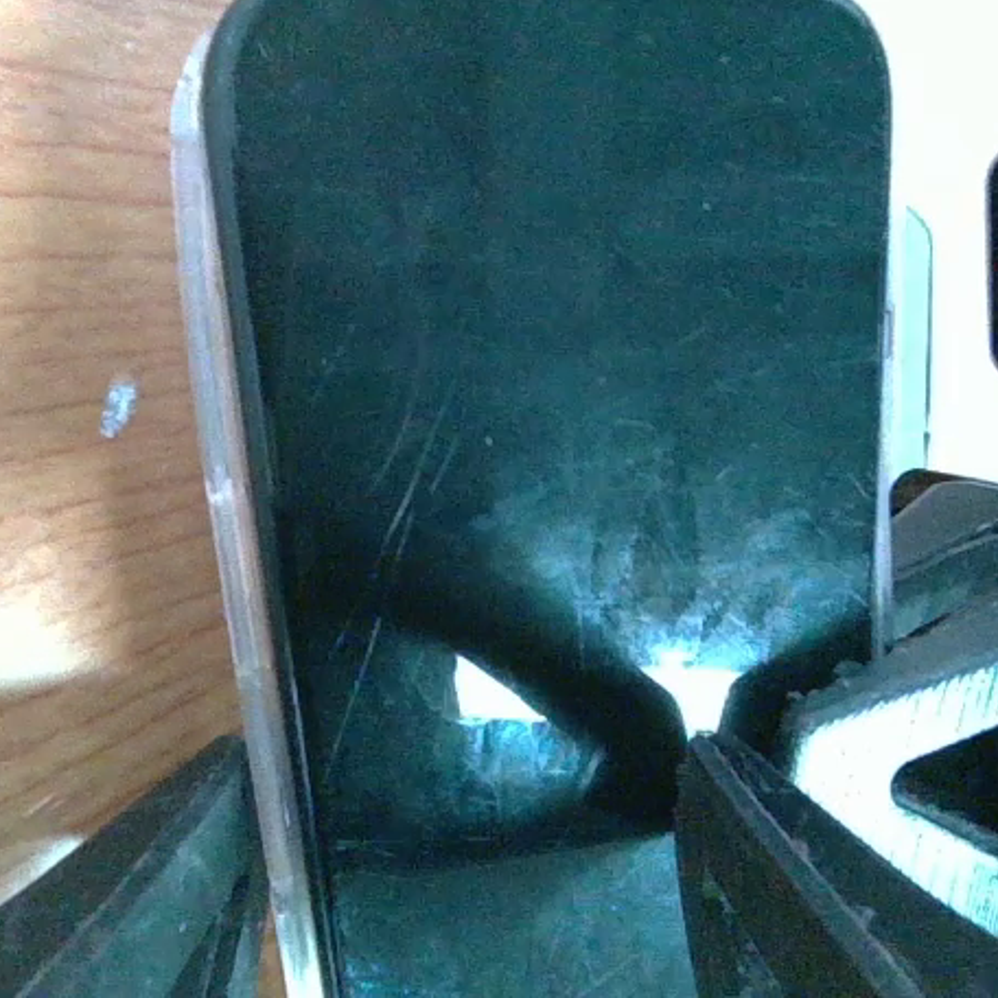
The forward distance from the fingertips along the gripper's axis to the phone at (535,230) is 0.015 m.
